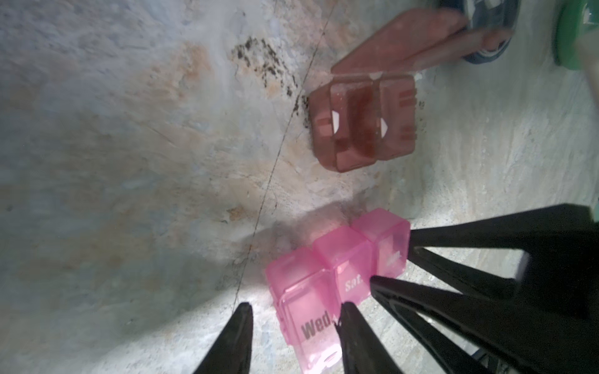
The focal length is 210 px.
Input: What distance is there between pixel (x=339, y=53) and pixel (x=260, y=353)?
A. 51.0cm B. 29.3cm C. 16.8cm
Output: C
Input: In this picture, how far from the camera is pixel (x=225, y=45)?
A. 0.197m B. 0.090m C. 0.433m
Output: B
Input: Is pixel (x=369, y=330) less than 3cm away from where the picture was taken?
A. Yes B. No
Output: B
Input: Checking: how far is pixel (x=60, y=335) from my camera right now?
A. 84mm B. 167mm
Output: A
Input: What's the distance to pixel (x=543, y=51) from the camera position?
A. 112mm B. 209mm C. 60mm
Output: B
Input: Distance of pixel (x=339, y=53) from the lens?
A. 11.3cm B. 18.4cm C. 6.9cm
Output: A
